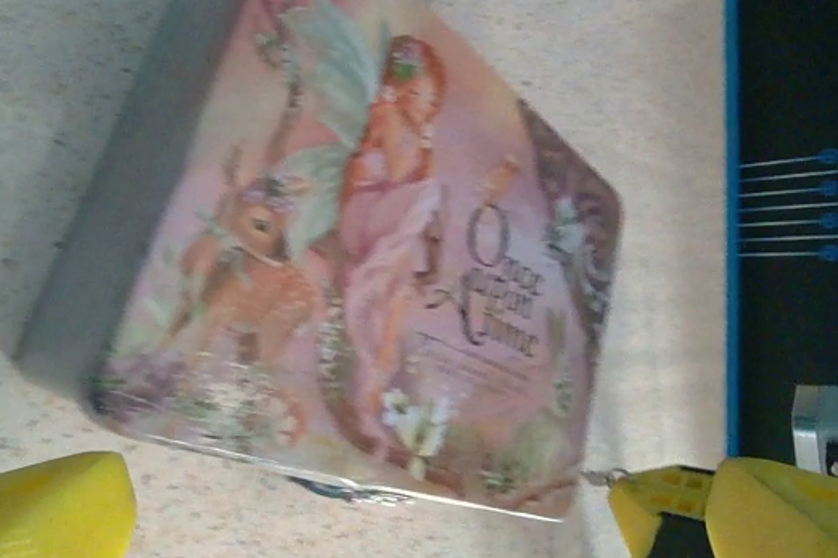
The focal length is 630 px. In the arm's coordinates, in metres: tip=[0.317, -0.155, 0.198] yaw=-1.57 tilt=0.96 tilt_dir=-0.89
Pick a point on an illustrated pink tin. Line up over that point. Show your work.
Illustrated pink tin: pixel (369, 293)
Where the gripper would land: (137, 407)
Gap right in the image ~ 0.080 m
Gap up in the image ~ 0.030 m
Image right, in the arm's axes = (cos(yaw), sin(yaw)) = (cos(-1.57), sin(-1.57)) = (0.001, -1.000)
Image up, in the arm's axes = (-sin(yaw), cos(yaw)) = (1.000, 0.001)
Move = gap right * image right + gap up * image up = 0.080 * (0.001, -1.000) + 0.030 * (1.000, 0.001) = (0.030, -0.080) m
Goal = tip + move = (0.317, -0.155) + (0.030, -0.080) = (0.347, -0.235) m
Distance to move = sqrt(0.030**2 + (-0.080)**2) = 0.085 m
Already lined up (within 0.02 m)? 0.085 >= 0.02, so no
